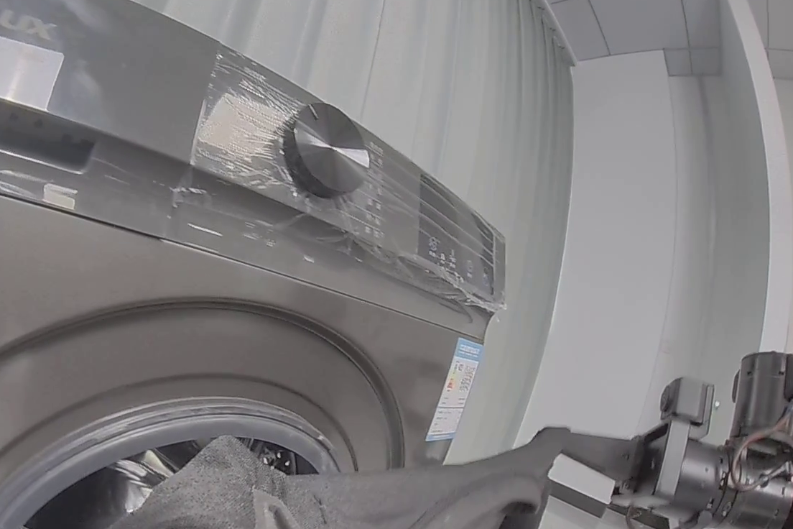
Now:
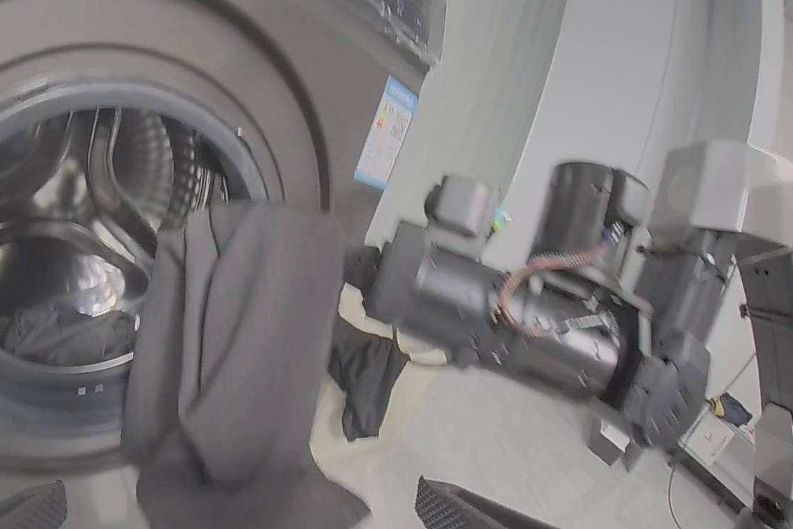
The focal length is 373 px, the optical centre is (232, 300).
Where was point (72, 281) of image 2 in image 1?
[120, 505]
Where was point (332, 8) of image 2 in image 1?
[410, 294]
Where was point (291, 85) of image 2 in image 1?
[371, 379]
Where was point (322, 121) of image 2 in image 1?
[398, 405]
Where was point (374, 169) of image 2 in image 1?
[444, 425]
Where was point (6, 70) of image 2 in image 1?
[84, 408]
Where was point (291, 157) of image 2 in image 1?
[366, 441]
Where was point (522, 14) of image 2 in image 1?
[539, 171]
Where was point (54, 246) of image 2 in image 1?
[104, 473]
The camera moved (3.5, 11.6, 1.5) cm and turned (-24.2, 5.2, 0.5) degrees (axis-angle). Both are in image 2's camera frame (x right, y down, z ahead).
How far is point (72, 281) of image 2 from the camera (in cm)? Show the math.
Match in image 1: (120, 505)
Lens distortion: too large to triangulate
Depth by eye ≈ 60.1 cm
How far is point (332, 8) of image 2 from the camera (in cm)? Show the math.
Match in image 1: (410, 294)
Lens distortion: too large to triangulate
Depth by eye ≈ 25.3 cm
